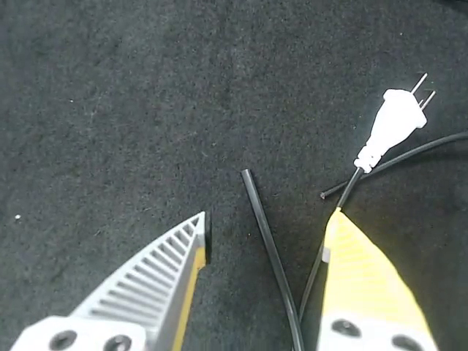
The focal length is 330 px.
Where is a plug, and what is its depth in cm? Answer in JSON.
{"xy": [395, 120], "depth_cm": 15.4}
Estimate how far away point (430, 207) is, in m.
0.164
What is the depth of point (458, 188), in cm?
16.6
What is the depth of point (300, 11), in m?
0.181
